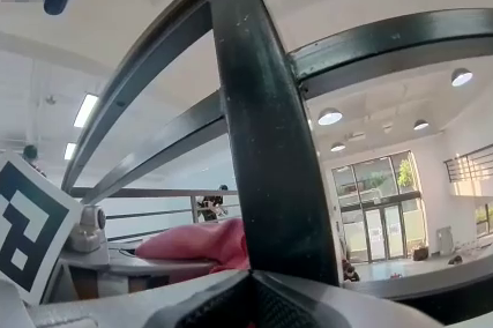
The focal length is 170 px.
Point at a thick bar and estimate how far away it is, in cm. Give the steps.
Pixel: (275, 158)
Edge pixels: (231, 142), (309, 128)
Apparent size = √((309 − 231)² + (142 − 128)²) = 79 px
Real size ≈ 5.1 cm
Distance from the camera = focal length × real size / apparent size = 170 × 5.1 / 79 = 11.0 cm
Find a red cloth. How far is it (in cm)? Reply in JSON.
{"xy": [221, 243], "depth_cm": 15.9}
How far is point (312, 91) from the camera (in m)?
0.12
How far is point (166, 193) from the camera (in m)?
1.59
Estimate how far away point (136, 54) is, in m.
0.20
